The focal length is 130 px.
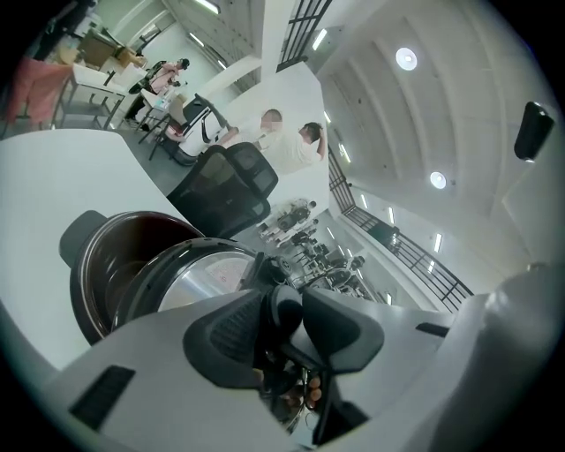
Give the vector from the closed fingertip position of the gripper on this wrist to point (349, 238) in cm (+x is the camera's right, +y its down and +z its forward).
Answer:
(295.0, 65.5, 533.6)

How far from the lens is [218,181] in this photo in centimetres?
76.1

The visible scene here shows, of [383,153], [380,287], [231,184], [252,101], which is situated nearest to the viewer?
[231,184]

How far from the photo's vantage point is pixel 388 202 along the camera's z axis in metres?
5.251

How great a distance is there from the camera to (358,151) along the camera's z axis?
553.4 cm

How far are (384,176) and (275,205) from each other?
5579mm

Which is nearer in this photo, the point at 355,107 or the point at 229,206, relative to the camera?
the point at 229,206

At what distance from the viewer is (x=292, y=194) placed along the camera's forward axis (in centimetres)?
430.0

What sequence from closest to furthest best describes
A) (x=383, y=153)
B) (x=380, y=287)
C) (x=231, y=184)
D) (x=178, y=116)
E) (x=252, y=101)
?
(x=231, y=184), (x=178, y=116), (x=252, y=101), (x=380, y=287), (x=383, y=153)

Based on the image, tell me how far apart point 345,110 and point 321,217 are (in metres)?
5.343

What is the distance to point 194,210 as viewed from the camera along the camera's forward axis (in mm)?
758

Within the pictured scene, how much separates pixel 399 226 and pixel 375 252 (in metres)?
1.888

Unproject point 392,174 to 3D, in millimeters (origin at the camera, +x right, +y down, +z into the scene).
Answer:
(5260, -2296, 5056)

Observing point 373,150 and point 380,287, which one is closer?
point 380,287

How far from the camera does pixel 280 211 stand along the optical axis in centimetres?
429.6

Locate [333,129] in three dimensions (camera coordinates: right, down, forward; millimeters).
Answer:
(2458, -4439, 5349)

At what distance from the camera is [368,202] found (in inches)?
236.69

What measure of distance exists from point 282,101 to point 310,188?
9.233 ft

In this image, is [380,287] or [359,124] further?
[359,124]

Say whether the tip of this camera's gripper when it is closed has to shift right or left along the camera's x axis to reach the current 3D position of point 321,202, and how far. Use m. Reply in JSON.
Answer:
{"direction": "right", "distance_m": 1.463}

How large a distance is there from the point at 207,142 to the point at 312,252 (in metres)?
5.178

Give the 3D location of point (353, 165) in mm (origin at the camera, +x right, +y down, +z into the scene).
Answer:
(3584, -2847, 5877)

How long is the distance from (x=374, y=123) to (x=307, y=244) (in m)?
6.258

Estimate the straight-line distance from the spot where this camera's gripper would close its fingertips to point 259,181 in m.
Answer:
0.780

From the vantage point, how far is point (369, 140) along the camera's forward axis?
5.102m

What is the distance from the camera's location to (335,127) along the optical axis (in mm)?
5304

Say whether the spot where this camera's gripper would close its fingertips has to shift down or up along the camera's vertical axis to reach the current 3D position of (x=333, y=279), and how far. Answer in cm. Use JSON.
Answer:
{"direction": "down", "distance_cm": 115.1}
